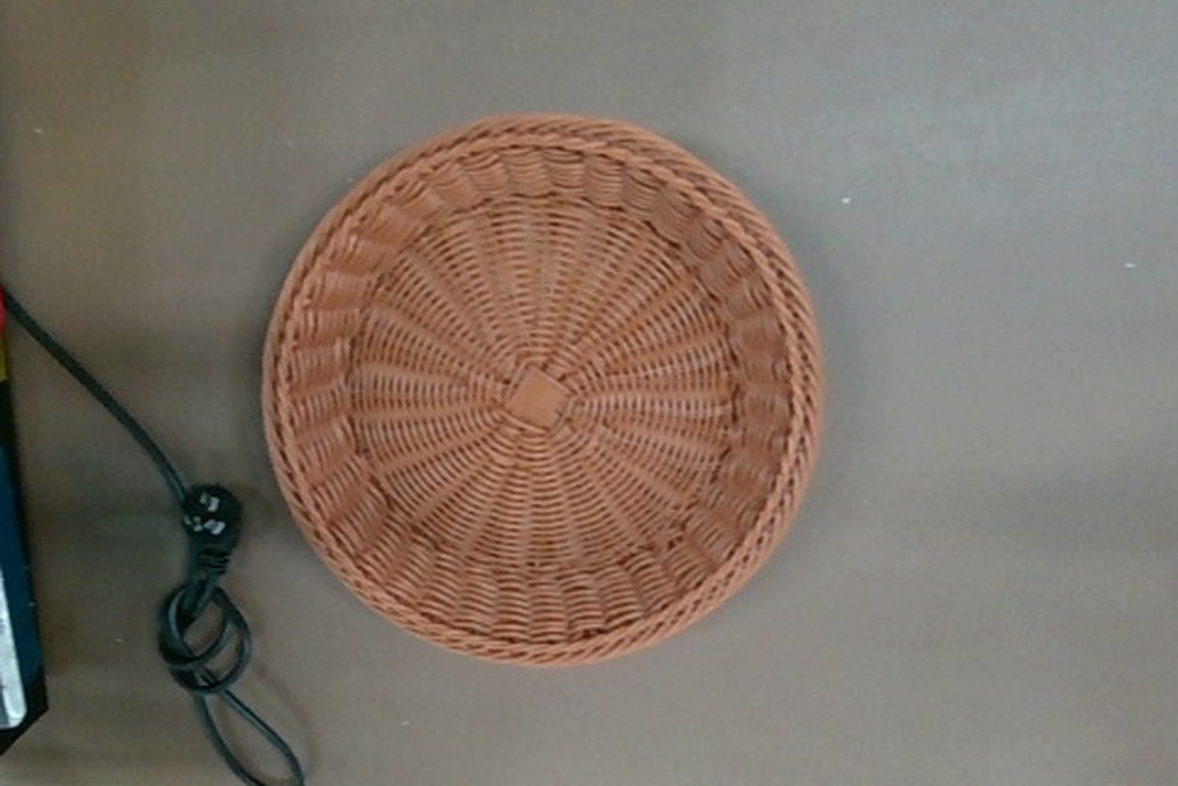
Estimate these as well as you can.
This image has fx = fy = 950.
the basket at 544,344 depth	522 mm
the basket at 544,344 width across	289 mm
